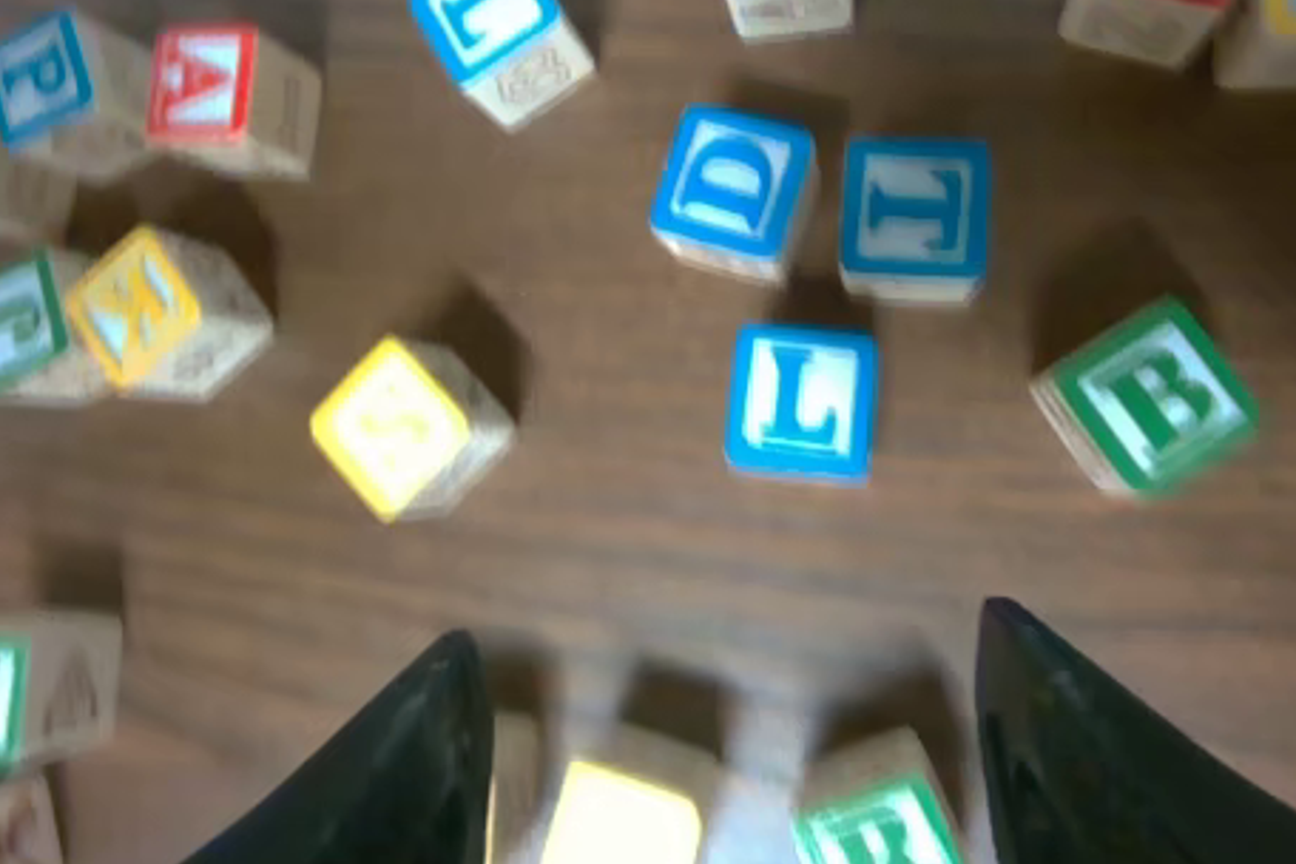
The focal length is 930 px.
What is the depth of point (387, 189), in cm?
25.3
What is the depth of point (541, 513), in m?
0.236
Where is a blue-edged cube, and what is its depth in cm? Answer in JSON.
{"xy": [507, 46], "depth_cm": 21.7}
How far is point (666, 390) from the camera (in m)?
0.233
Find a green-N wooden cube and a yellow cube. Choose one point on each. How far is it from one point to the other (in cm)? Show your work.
Green-N wooden cube: at (1146, 402), depth ≈ 18.5 cm
Yellow cube: at (387, 424), depth ≈ 21.3 cm
Offset across the image ≈ 16.2 cm
Depth offset = 21.3 - 18.5 = 2.8 cm
Total distance = sqrt(offset across the image^2 + depth offset^2) = sqrt(16.2^2 + 2.8^2) = 16.4 cm
